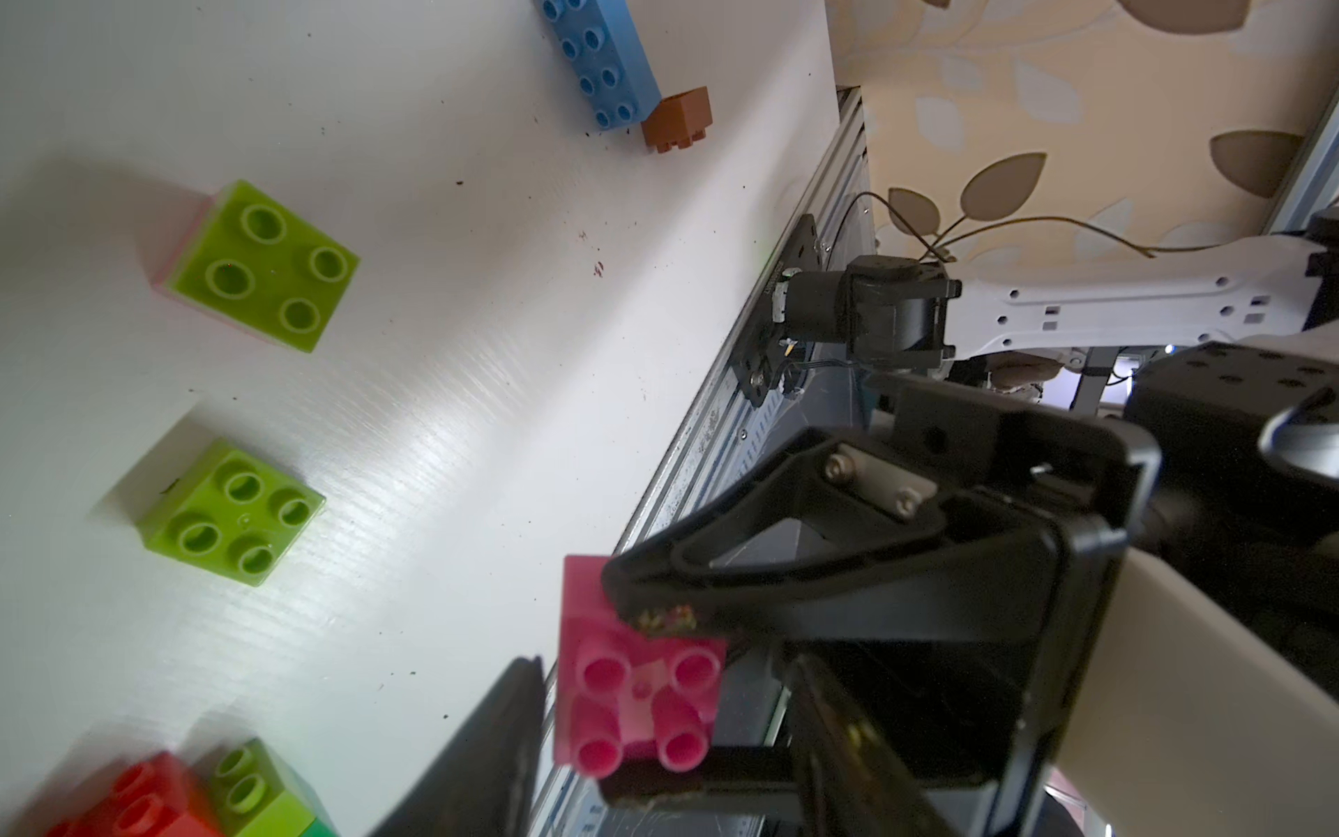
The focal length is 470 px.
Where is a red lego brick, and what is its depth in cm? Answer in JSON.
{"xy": [676, 123], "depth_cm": 27.2}
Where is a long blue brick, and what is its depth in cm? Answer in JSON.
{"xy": [621, 85], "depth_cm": 23.3}
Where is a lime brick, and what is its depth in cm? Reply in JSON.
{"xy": [234, 513], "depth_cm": 14.4}
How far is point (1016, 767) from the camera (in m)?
0.10
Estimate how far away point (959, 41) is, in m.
0.51
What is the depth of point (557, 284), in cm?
25.1
